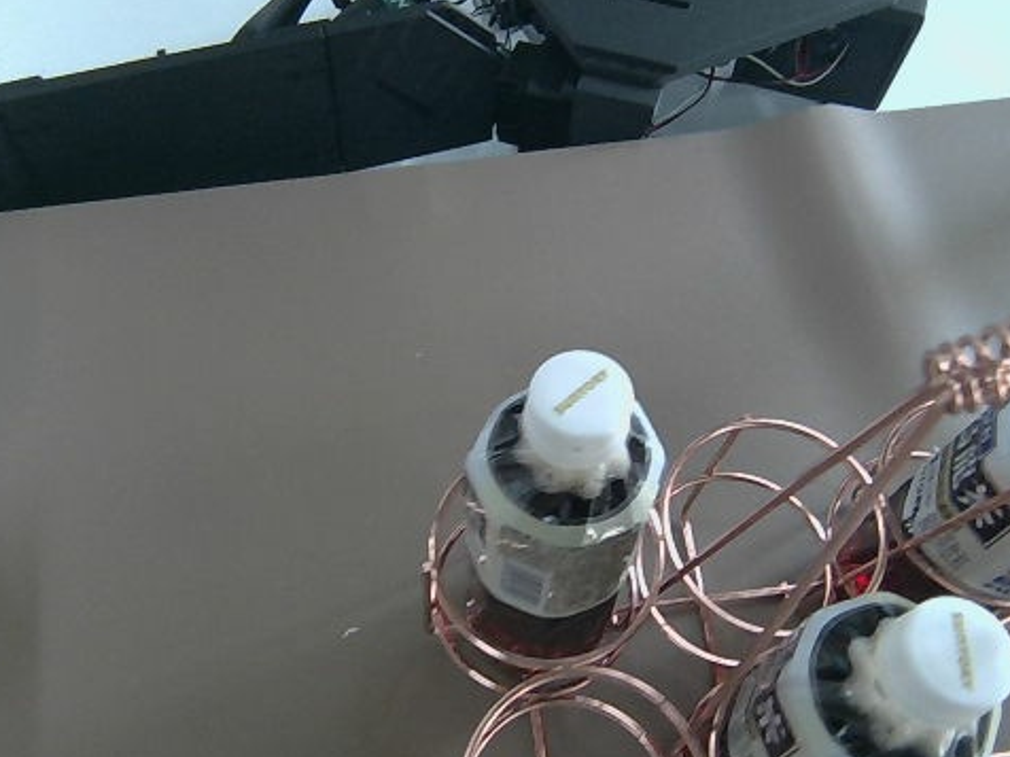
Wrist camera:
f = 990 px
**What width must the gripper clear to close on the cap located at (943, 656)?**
around 3.5cm

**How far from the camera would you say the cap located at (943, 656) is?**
around 25.1cm

